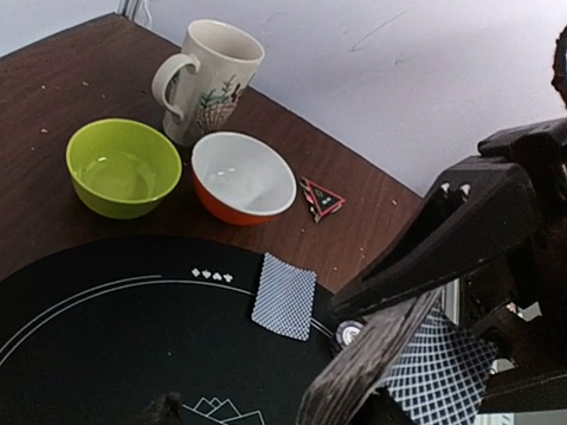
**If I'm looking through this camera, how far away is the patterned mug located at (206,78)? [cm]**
Approximately 40.0 cm.

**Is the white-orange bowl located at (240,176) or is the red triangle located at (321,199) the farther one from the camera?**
The red triangle is the more distant one.

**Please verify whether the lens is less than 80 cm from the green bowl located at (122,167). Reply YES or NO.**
YES

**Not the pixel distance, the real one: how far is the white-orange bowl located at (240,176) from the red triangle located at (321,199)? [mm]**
Roughly 123 mm.

